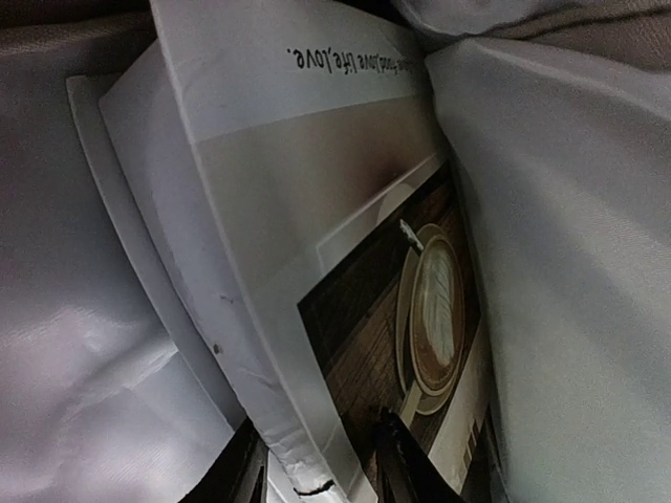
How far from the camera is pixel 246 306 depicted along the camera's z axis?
0.223 ft

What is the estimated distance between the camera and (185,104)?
0.06 metres

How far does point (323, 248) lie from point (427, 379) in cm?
8.0

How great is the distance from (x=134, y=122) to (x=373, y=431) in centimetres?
10.6

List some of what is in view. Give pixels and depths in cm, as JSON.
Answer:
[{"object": "coffee-cup cover book", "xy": [346, 272], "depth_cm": 9.8}]

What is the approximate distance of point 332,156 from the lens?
99 millimetres

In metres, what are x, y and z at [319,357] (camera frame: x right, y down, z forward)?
(-0.002, 0.027, 0.083)

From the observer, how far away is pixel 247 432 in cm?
7.8

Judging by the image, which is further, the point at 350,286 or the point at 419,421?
the point at 419,421

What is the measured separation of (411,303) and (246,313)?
3.06 inches

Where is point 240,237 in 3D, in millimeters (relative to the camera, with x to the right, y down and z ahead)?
(-17, -2, 69)

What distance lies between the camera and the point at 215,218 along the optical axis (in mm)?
66

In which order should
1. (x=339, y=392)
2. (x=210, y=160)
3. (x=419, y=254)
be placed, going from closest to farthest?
(x=210, y=160)
(x=339, y=392)
(x=419, y=254)

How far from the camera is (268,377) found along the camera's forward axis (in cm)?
7.2

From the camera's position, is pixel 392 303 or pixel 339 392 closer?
pixel 339 392

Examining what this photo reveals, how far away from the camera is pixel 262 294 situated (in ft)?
0.24

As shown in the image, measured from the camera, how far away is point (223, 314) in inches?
2.82
